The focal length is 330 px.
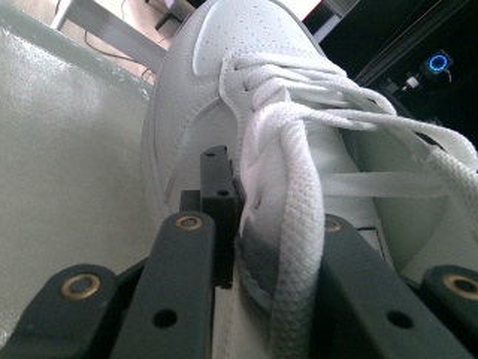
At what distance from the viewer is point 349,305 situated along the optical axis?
5.7cm

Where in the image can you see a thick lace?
[297,196]

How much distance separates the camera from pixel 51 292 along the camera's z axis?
0.057 meters

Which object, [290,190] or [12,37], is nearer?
[290,190]

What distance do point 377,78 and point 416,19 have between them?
0.252 metres

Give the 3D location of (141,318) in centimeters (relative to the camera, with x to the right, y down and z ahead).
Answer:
(-1.6, 2.2, 5.1)

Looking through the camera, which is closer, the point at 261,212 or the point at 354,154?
the point at 261,212

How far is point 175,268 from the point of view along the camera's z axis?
0.206ft

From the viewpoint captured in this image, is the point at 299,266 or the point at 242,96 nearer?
the point at 299,266

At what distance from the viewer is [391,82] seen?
1.318 m

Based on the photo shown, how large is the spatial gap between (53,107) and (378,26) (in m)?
1.440

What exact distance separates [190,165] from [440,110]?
138.8 centimetres

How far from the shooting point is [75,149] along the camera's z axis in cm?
19.3

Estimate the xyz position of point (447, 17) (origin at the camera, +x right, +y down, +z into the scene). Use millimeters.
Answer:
(712, -557, 1154)

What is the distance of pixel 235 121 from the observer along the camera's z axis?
0.123 meters

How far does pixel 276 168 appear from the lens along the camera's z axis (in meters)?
0.087

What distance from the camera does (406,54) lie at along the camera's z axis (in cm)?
124.4

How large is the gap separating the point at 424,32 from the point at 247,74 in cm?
135.2
